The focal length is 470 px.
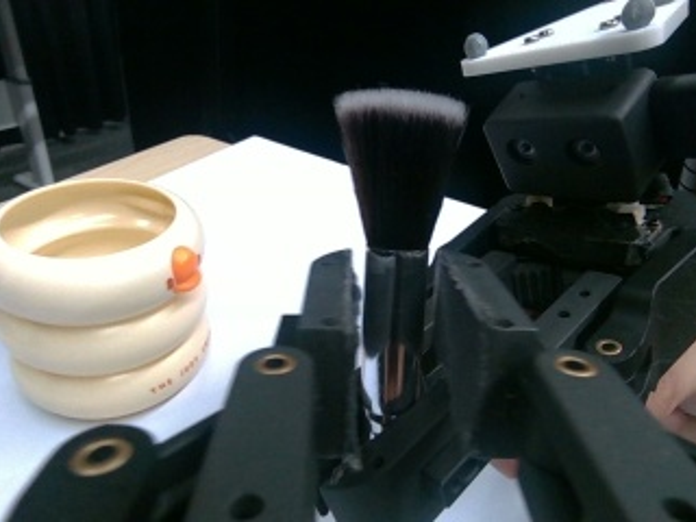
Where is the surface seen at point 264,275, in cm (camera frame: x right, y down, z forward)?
(-6.5, 1.1, 37.0)

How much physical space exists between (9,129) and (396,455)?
1956 millimetres

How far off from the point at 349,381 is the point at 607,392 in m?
0.036

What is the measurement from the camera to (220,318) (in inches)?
12.83

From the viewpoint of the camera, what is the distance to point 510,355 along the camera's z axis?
0.071 metres

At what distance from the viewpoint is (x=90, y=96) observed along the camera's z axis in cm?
201.9

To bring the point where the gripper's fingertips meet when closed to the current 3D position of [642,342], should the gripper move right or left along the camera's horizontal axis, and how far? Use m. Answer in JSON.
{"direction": "right", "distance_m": 0.054}

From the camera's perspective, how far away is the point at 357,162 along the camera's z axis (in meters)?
0.085

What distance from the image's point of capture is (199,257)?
234 millimetres

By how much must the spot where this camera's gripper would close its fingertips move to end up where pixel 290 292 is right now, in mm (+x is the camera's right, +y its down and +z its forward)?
(-55, 16, 245)

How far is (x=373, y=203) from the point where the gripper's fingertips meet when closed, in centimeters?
3.3

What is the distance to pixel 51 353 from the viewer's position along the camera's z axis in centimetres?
21.7

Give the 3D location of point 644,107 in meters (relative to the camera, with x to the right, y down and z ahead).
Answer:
(0.078, -0.040, 0.123)

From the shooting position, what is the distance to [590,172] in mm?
135

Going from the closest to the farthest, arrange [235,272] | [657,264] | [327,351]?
[327,351]
[657,264]
[235,272]

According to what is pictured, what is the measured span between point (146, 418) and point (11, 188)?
1810mm

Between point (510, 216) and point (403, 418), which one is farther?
point (510, 216)

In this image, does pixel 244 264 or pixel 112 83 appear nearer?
pixel 244 264

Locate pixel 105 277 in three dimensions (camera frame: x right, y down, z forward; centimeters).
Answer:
(-10.4, 0.7, 20.2)

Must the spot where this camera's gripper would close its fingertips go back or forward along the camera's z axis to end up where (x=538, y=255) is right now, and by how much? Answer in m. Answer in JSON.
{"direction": "forward", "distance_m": 0.033}

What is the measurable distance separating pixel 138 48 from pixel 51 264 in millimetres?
1371

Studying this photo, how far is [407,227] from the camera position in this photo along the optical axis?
8.7 cm

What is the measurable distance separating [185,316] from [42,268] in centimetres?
6.9

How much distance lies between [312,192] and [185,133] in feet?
3.407

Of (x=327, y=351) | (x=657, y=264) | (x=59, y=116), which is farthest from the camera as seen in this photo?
(x=59, y=116)

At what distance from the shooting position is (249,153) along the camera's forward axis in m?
0.554
